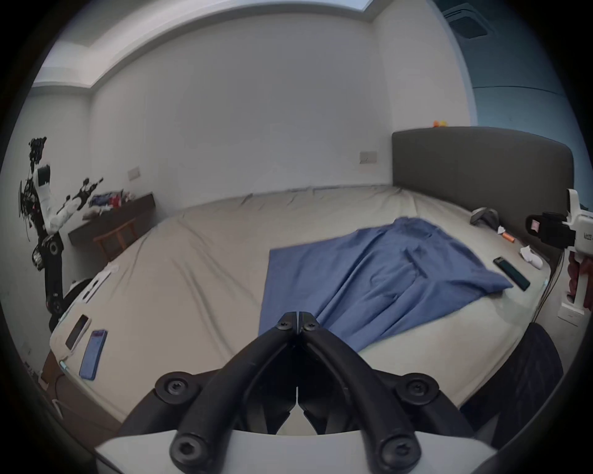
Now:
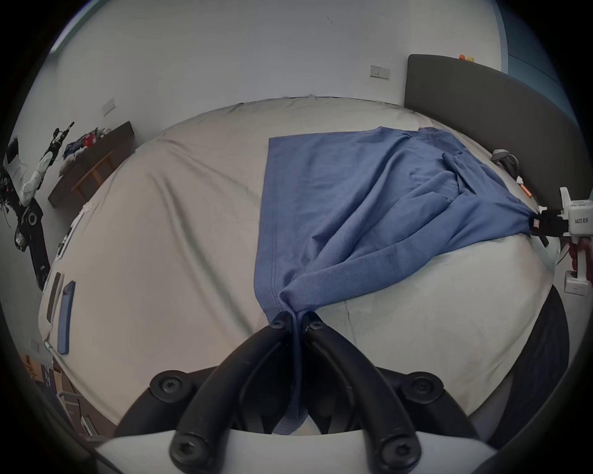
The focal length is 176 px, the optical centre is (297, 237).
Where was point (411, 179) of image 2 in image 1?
[371, 282]
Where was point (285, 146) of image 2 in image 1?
[281, 257]
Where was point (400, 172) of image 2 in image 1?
[363, 277]
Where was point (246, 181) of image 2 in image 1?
[252, 289]
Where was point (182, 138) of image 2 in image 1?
[200, 228]
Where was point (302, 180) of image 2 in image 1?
[289, 291]
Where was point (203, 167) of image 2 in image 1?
[220, 270]
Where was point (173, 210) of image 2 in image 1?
[200, 304]
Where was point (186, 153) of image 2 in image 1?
[205, 250]
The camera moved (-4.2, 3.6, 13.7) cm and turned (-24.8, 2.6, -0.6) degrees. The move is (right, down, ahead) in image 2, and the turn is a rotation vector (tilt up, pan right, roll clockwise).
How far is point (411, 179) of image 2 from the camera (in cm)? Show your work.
Match in image 1: (371, 282)
Lens distortion: too large to triangulate
Estimated depth ≈ 25.2 cm
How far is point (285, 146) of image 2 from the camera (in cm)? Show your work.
Match in image 1: (281, 257)
Lens distortion: too large to triangulate
Estimated depth ≈ 33.6 cm
